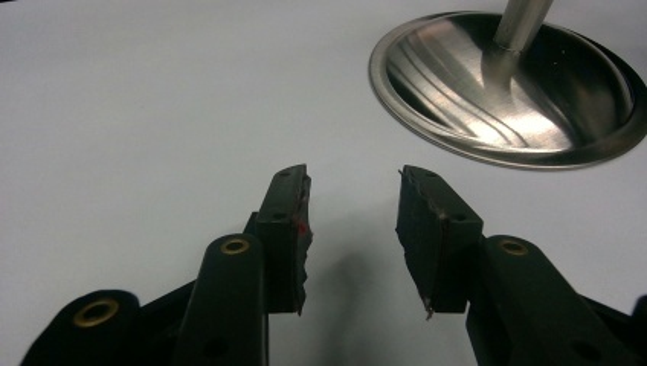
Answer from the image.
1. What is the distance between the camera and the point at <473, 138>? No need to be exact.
149 mm
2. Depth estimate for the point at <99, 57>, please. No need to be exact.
209 mm
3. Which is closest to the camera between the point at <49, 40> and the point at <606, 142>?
The point at <606, 142>
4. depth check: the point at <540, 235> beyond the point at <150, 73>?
No
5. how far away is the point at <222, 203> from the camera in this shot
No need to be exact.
134 mm
